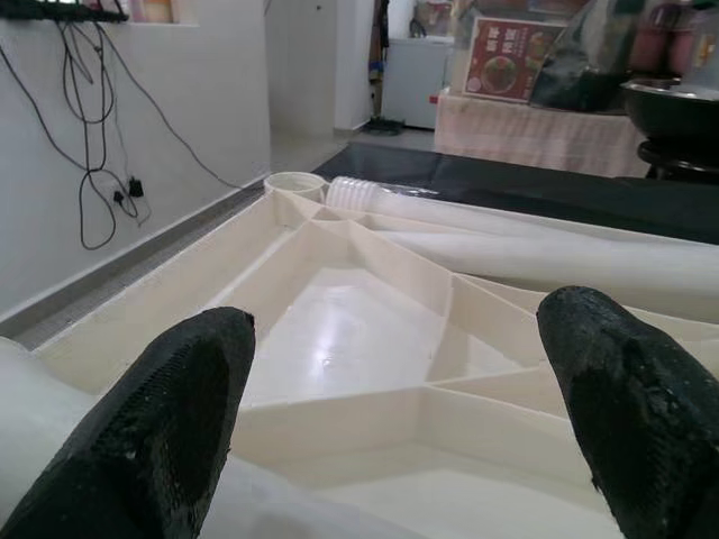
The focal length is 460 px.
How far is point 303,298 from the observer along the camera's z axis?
27.1 centimetres

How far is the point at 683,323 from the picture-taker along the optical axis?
0.237 metres

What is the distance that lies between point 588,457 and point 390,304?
184 millimetres

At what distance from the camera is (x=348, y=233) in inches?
12.57

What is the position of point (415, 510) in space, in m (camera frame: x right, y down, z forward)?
(0.018, 0.080, 0.154)

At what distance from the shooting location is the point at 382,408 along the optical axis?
179 mm

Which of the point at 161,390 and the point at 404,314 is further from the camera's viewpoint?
the point at 404,314

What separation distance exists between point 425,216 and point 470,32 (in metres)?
0.998

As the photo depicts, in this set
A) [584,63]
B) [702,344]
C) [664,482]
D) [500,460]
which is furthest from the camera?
[584,63]

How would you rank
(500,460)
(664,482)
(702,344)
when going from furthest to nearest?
(702,344) > (500,460) > (664,482)

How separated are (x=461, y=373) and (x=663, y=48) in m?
1.219

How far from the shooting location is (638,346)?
0.072 meters

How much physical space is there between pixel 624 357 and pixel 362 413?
120 millimetres

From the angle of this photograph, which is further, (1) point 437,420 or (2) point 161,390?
(1) point 437,420

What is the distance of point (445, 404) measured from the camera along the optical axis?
182 mm

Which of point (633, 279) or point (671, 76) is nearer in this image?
point (633, 279)

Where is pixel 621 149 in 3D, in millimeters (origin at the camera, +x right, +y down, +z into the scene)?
(621, -288, 1098)

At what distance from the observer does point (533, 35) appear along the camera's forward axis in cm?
107.9

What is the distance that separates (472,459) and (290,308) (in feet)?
0.437

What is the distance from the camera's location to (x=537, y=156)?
3.806 ft

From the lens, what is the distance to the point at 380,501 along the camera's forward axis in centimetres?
15.6

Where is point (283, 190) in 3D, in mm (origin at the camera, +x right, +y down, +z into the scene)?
(-65, -65, 377)
